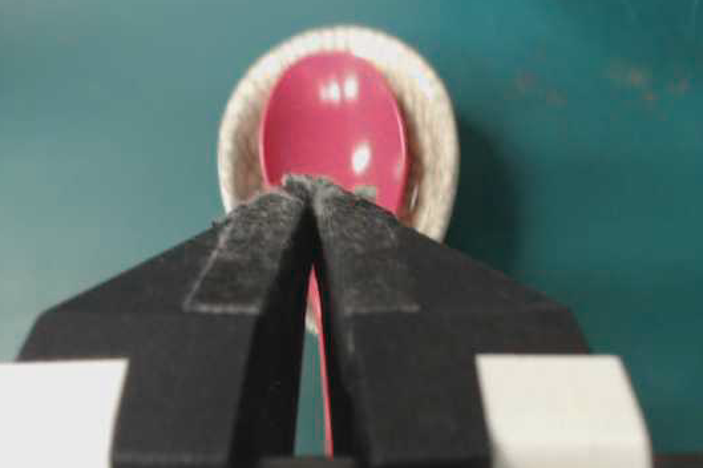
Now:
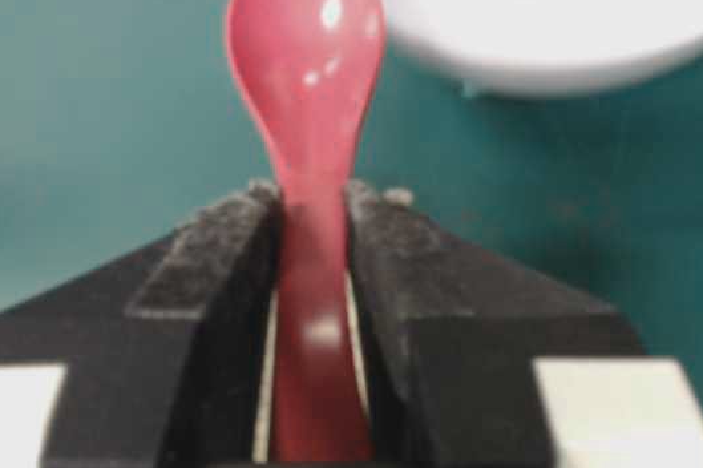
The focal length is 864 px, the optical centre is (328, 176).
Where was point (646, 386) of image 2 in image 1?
on the gripper
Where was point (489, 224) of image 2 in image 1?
[547, 81]
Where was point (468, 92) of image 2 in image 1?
out of view
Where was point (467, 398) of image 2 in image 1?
on the gripper
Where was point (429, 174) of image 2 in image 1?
[485, 31]
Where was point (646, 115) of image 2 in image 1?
out of view
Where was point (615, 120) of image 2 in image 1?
out of view
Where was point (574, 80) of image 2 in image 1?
out of view
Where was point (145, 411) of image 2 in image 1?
on the gripper
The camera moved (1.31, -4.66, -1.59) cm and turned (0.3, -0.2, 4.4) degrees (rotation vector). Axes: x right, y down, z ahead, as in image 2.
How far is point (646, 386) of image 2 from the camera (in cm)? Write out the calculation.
Match in image 1: it moves with the camera, so can't triangulate
Estimated depth ≈ 7.6 cm
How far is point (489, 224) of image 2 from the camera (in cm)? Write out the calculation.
Match in image 1: (547, 81)
Lens distortion: small
Without the rotation = (547, 81) rotated by (-0.3, 0.2, -4.4) degrees = (542, 69)
Disparity in y = 69 - 224 = -155 px
Pixels from centre = 69 - 176 = -107 px
Depth = (focal length · move down - pixels from centre · move ahead) / disparity = (864 · (-4.66) - (-107) · (-1.59)) / (-155) = (-4026.24 - 170.13) / (-155) = -4196.37 / (-155) = 27.1 cm
